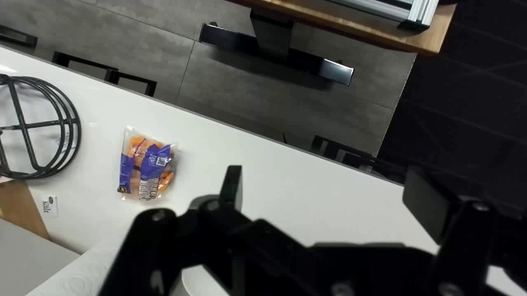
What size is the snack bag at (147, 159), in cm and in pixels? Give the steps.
Actual span ≈ 9.7 cm
Opposite edges: (144, 200), (150, 138)
Apparent span = √((150 - 144)² + (200 - 138)²) = 62 px
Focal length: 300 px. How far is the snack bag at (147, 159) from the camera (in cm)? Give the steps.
Depth = focal length × actual span / apparent span = 300 × 9.7 / 62 = 46.9 cm
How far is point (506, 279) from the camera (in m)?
0.49
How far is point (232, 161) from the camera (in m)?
0.49
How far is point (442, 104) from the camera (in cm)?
130.8
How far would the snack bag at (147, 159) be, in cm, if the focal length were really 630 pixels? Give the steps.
Depth = focal length × actual span / apparent span = 630 × 9.7 / 62 = 98.6 cm
